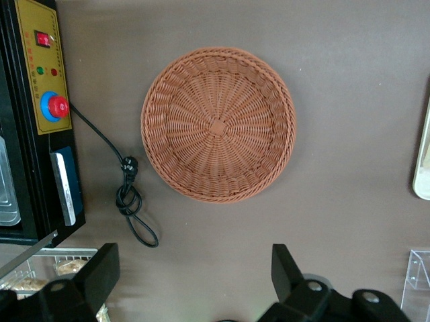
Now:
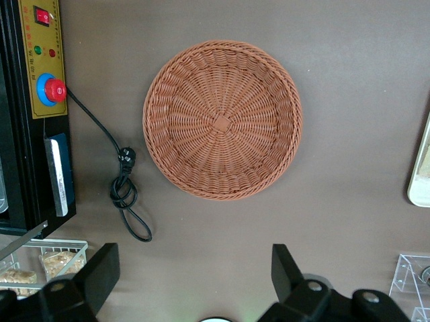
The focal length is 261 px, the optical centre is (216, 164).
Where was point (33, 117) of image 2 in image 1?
[39, 133]
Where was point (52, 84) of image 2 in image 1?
[55, 101]
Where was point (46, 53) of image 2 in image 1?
[48, 72]
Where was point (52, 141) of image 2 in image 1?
[57, 154]
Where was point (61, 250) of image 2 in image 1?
[73, 258]
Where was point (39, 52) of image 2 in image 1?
[41, 72]
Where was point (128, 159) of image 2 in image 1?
[130, 168]
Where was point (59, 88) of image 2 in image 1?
[61, 104]
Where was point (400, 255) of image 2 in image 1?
[411, 251]
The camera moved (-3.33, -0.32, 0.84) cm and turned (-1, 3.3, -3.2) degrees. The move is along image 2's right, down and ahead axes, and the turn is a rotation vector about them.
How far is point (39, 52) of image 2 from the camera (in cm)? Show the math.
In image 1: (41, 72)
Lens distortion: small
With the camera's turn undone = (41, 72) rotated by (1, -3.3, 3.2) degrees = (23, 52)
Shift in x = 23 - 39 = -16 px
Pixels from centre = 23 - 216 = -193 px
Depth = (focal length * move right - pixels from centre * move ahead) / shift = (261 * (-3.33) - (-193) * 0.84) / (-16) = (-869.13 - (-162.12)) / (-16) = -707.01 / (-16) = 44.2 cm
